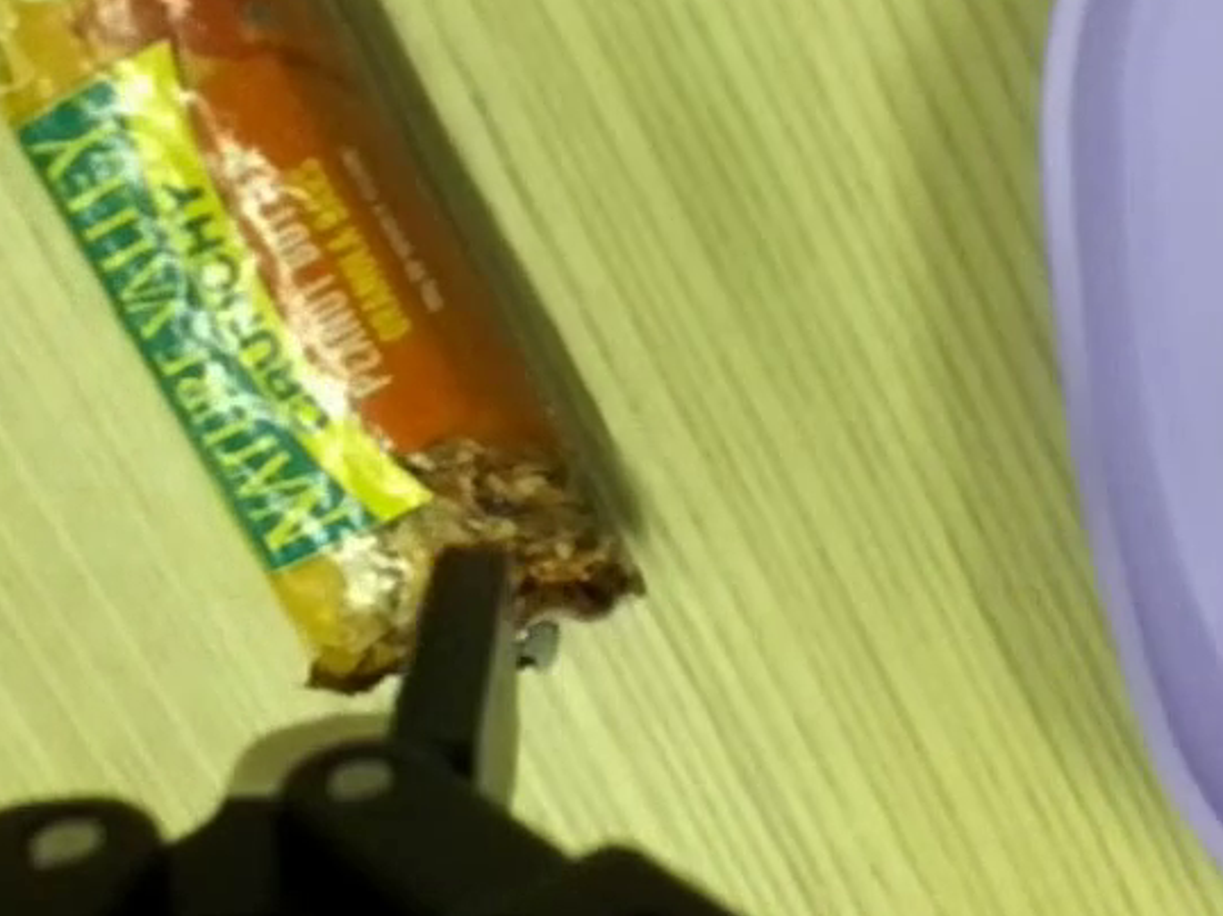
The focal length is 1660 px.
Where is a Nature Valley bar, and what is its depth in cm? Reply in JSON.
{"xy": [237, 210], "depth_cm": 20.7}
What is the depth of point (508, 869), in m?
0.101
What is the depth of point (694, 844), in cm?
25.4
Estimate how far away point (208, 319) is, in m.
0.211
